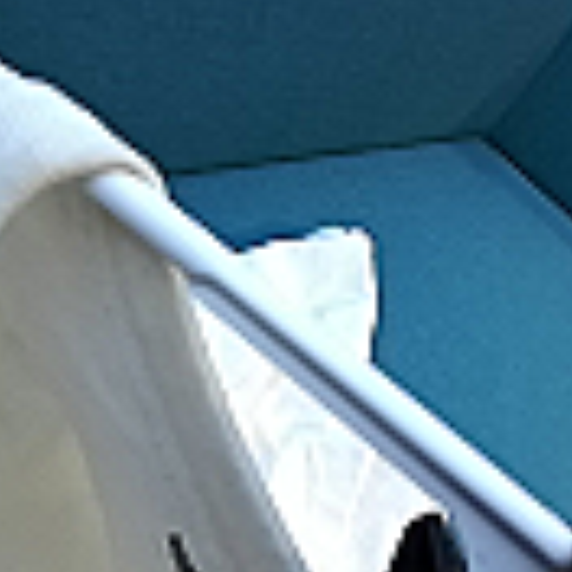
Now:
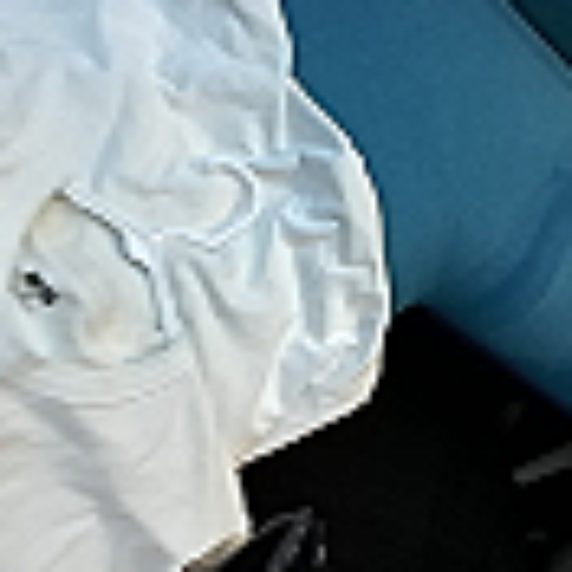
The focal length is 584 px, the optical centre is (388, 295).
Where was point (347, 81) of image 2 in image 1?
[401, 363]
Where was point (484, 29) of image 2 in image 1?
[565, 279]
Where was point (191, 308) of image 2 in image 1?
out of view
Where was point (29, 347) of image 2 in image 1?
out of view
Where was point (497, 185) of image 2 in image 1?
[571, 468]
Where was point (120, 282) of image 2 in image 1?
out of view
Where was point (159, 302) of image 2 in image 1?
out of view
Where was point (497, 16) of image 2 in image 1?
out of view
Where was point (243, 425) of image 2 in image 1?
out of view
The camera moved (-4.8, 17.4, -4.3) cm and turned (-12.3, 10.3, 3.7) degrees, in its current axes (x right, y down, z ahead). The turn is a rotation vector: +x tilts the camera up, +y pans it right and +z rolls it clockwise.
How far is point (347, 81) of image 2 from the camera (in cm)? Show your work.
Match in image 1: (401, 363)
Lens distortion: small
Without the rotation = (401, 363) rotated by (12.3, -10.3, -3.7) degrees = (295, 239)
Parallax in y = 239 - 81 = 158 px
Pixels from centre = 239 - 295 = -56 px
Depth = (focal length * move down - pixels from centre * move ahead) / parallax = (584 * 17.4 - (-56) * (-4.3)) / 158 = (10161.6 - 240.8) / 158 = 9920.8 / 158 = 62.8 cm
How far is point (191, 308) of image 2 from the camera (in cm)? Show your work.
Match in image 1: out of view, so can't triangulate
Depth ~ 45.0 cm
